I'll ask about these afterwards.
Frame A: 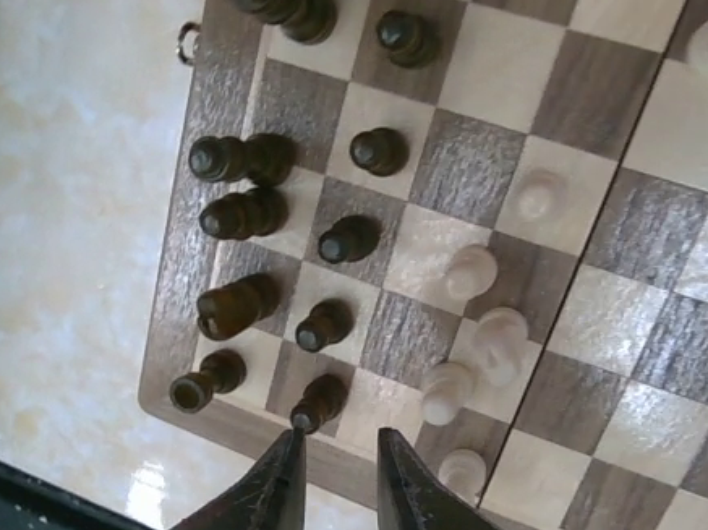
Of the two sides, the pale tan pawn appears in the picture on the right.
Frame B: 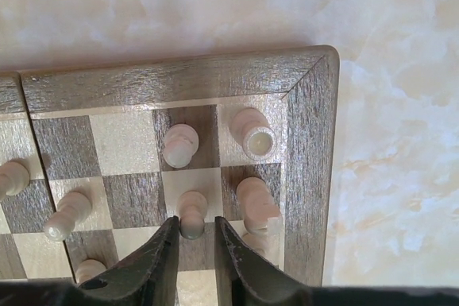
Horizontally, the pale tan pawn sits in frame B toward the left.
